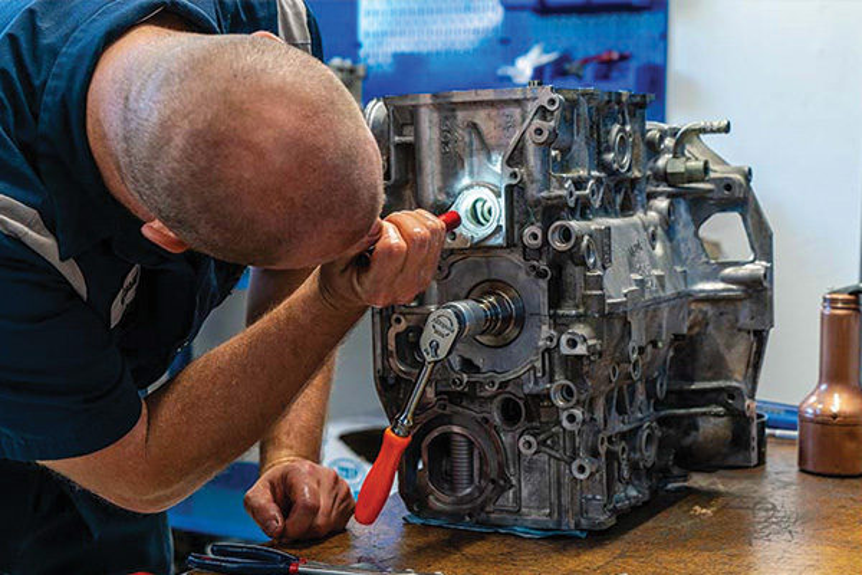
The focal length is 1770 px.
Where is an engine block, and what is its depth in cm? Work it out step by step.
Position in the image: (582, 298)
Opposite edges: (548, 86), (599, 526)
Size in the image = √((599 - 548)² + (526 - 86)²) = 443 px
True size ≈ 39.0 cm
Distance from the camera = focal length × true size / size in the image = 1770 × 39.0 / 443 = 155.8 cm
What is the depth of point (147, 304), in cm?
152.6
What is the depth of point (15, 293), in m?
1.289
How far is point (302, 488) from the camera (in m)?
1.517
